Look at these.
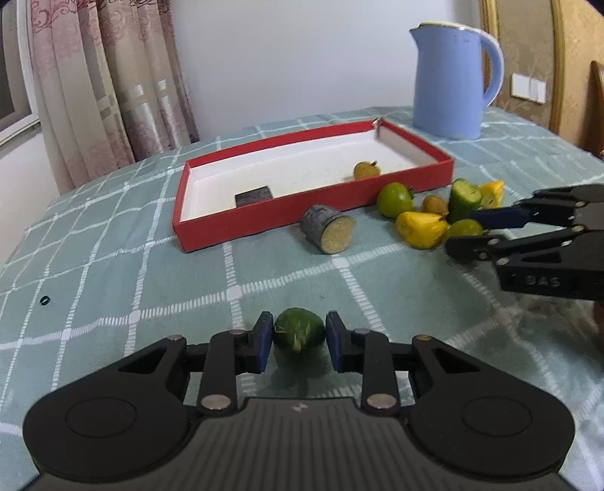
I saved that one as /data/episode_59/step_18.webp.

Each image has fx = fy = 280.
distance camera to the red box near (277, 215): 262 millimeters
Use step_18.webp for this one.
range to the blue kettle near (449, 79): 388 millimeters
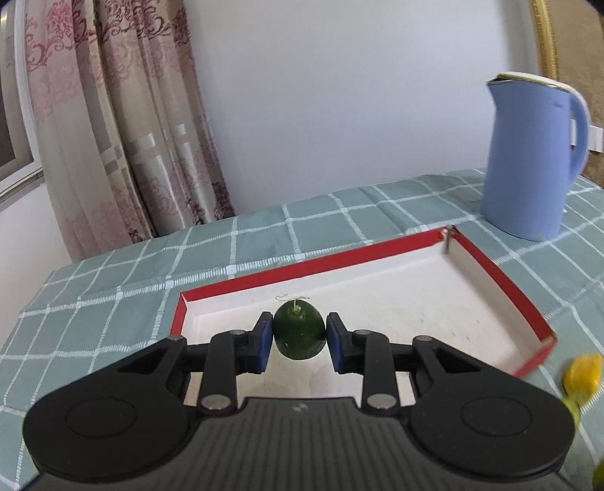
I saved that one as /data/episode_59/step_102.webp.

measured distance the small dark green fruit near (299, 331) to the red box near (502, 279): 213 millimeters
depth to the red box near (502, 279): 220 millimeters
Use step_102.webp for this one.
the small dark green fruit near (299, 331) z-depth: 133 millimeters
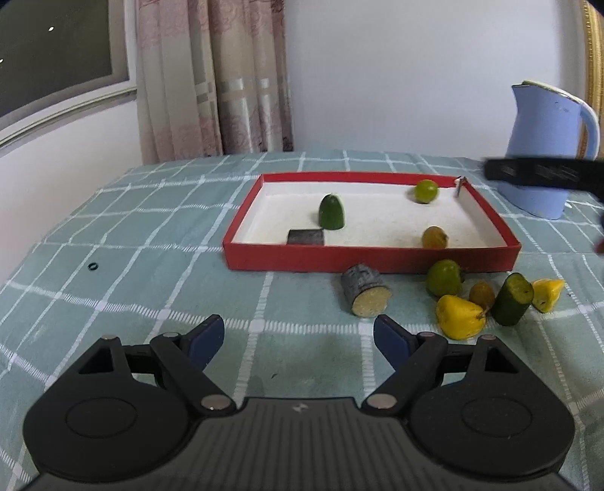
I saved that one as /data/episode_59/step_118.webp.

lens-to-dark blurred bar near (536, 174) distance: 125 millimeters
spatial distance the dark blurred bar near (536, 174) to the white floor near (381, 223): 222 millimeters
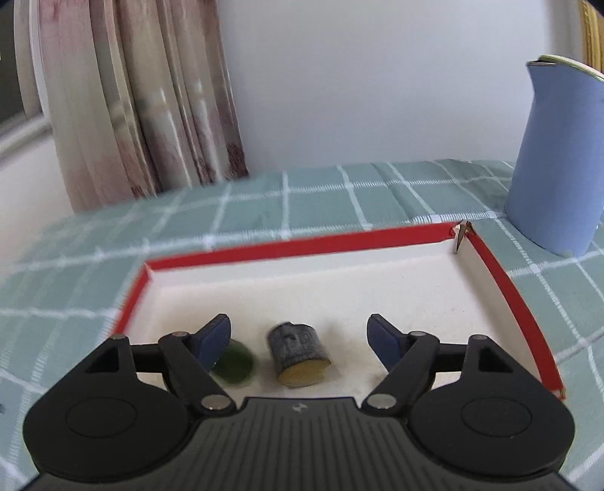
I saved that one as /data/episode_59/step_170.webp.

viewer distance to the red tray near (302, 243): 250 millimeters
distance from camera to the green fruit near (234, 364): 166 millimeters
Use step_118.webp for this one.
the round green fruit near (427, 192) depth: 364 millimeters
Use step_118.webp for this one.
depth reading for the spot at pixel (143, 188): 503 millimeters
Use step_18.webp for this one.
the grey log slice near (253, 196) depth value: 256 millimeters
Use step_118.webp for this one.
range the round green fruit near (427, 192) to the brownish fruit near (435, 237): 118 millimeters
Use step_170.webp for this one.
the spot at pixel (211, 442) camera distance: 46 millimeters
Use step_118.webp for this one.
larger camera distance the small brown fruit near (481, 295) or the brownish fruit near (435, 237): The brownish fruit
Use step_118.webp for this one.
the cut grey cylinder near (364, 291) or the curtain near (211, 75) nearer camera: The cut grey cylinder
